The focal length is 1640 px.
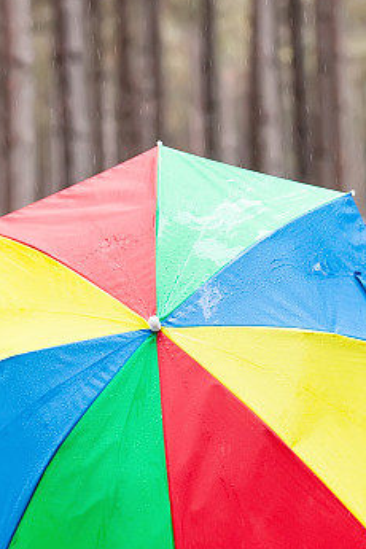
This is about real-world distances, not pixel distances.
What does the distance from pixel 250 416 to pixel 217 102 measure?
89.9ft

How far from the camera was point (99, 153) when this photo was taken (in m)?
35.1

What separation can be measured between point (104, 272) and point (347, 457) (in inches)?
30.0

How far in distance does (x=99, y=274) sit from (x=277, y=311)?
1.48 ft

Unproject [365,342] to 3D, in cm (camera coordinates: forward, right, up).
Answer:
(414, 46, -17)

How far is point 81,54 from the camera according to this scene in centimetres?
1975

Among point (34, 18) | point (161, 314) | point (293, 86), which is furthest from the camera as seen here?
point (34, 18)

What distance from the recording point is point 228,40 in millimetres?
58194

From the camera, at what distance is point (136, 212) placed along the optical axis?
4189mm

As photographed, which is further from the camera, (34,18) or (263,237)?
(34,18)

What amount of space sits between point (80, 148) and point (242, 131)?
130 ft

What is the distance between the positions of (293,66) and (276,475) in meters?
27.1

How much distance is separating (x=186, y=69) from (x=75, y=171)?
38.2 m

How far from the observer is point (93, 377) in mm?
3951

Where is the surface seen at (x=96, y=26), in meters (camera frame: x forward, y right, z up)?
(32.05, -1.67, 4.79)

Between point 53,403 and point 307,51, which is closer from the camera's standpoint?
point 53,403

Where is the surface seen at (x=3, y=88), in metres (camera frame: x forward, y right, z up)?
(17.93, -1.94, 2.01)

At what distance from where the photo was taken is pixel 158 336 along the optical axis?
12.8 ft

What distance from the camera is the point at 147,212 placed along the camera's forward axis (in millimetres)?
4173

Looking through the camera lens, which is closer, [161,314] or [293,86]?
[161,314]

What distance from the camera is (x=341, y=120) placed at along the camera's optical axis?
76.8 ft

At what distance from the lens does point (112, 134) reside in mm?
40063

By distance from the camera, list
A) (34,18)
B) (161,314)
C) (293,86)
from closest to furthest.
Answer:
(161,314) → (293,86) → (34,18)
